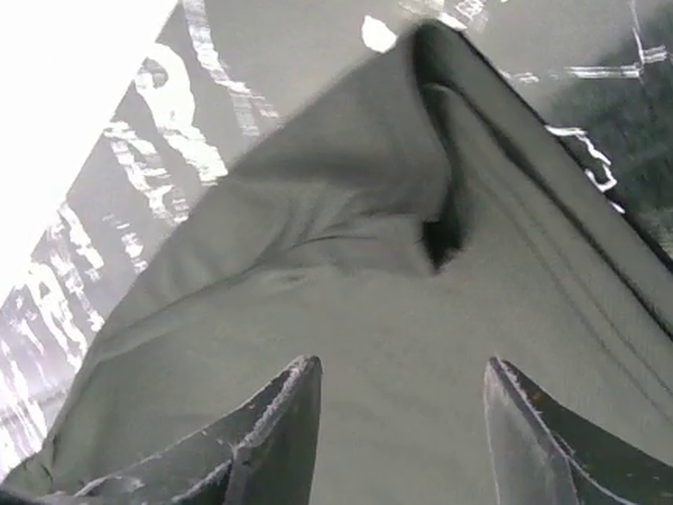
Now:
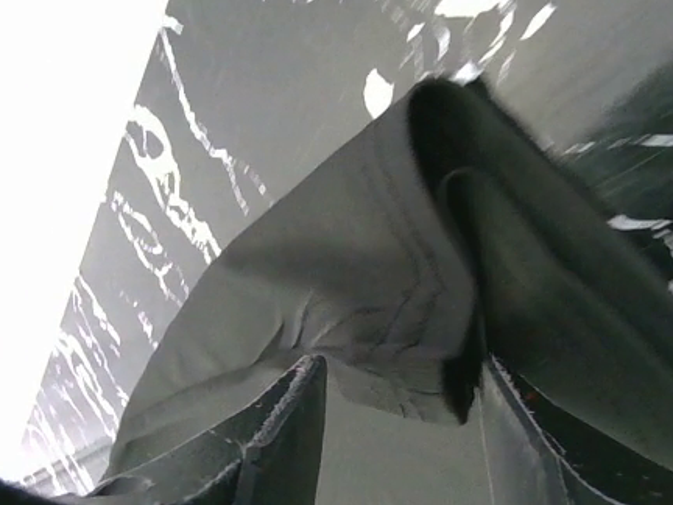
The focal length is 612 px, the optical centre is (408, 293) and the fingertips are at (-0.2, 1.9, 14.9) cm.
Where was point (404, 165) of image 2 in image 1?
[404, 88]
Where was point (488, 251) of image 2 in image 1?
[458, 156]
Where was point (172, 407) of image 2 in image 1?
[157, 321]
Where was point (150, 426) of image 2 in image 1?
[129, 343]
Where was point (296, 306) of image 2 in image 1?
[295, 211]
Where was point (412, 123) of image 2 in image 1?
[414, 53]
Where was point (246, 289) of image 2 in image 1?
[249, 199]
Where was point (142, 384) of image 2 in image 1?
[125, 303]
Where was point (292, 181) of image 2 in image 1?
[301, 105]
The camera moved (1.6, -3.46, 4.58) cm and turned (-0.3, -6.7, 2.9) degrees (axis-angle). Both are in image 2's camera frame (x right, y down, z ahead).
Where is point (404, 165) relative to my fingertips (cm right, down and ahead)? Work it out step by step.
Match in image 1: (404, 88)
Lens distortion: small
Without the rotation = (404, 88) rotated by (0.3, 6.7, -2.9) degrees = (465, 82)
Parallax in y = 82 − 165 = -83 px
Pixels from centre = 82 − 293 = -211 px
Depth = (focal length × move down − pixels from centre × move ahead) / parallax = (612 × (-3.46) − (-211) × 4.58) / (-83) = (-2117.52 − (-966.38)) / (-83) = -1151.14 / (-83) = 13.9 cm
Right of the camera = (x − centre x) × depth / focal length = (404 − 408) × 13.9 / 612 = -0.1 cm
Down from the camera = (y − centre y) × depth / focal length = (165 − 293) × 13.9 / 612 = -2.9 cm
Offset = (right, down, depth) − fingertips = (-0.1, -2.9, 13.9) − (-0.2, 1.9, 14.9) = (0.1, -4.8, -1.0) cm
Would closing now pinch that exact spot? no
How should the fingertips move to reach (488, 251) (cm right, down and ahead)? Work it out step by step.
Match in image 1: (458, 156)
Lens distortion: small
Without the rotation = (458, 156) rotated by (0.3, 6.7, -2.9) degrees = (524, 146)
Parallax in y = 146 − 251 = -105 px
Pixels from centre = 146 − 293 = -147 px
Depth = (focal length × move down − pixels from centre × move ahead) / parallax = (612 × (-3.46) − (-147) × 4.58) / (-105) = (-2117.52 − (-673.26)) / (-105) = -1444.26 / (-105) = 13.8 cm
Right of the camera = (x − centre x) × depth / focal length = (488 − 408) × 13.8 / 612 = 1.8 cm
Down from the camera = (y − centre y) × depth / focal length = (251 − 293) × 13.8 / 612 = -0.9 cm
Offset = (right, down, depth) − fingertips = (1.8, -0.9, 13.8) − (-0.2, 1.9, 14.9) = (2.0, -2.8, -1.1) cm
Would closing now pinch that exact spot? no
